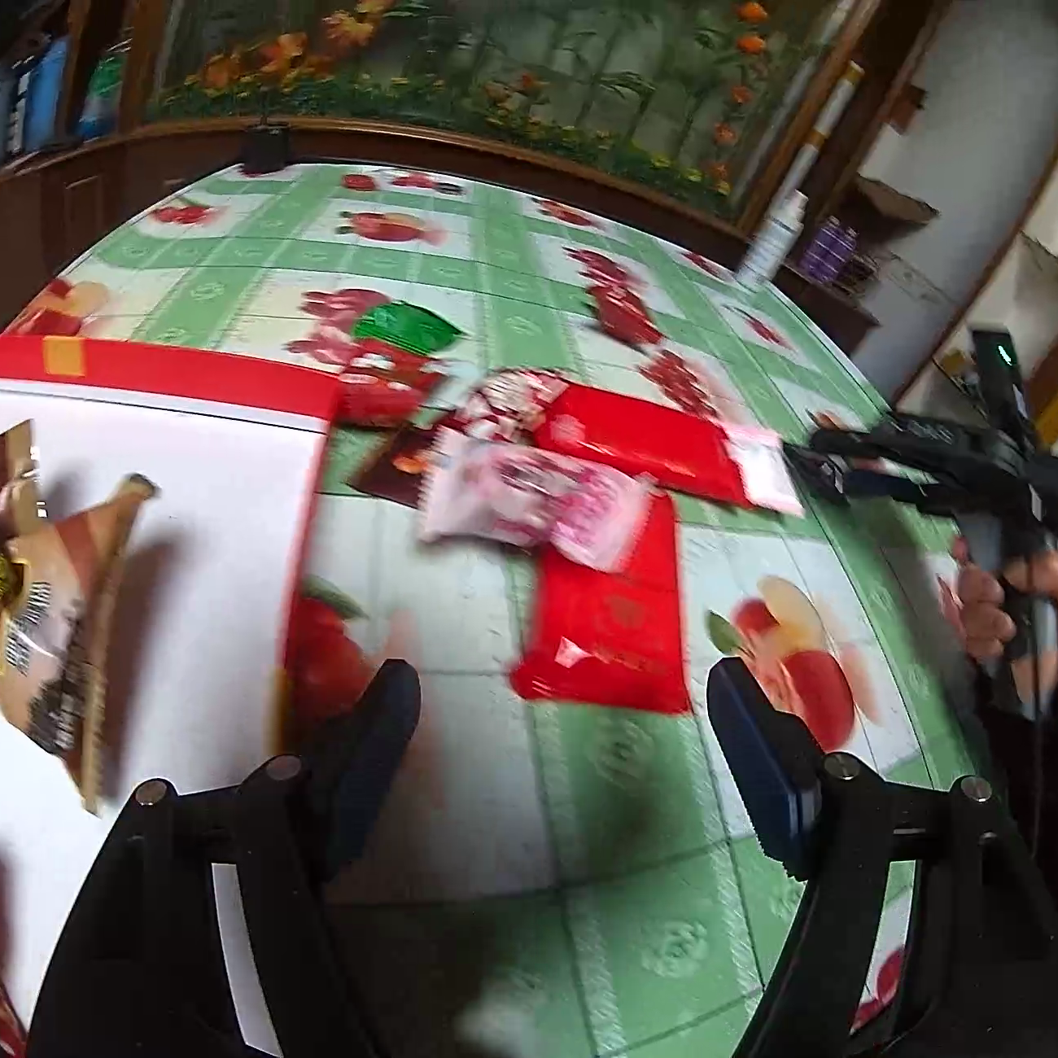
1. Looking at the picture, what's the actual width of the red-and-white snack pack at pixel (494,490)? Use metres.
0.032 metres
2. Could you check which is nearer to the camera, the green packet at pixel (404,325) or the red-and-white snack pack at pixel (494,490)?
the red-and-white snack pack
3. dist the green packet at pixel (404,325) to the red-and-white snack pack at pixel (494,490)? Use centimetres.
12.6 centimetres
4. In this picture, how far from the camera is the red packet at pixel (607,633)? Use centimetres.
15.3 centimetres
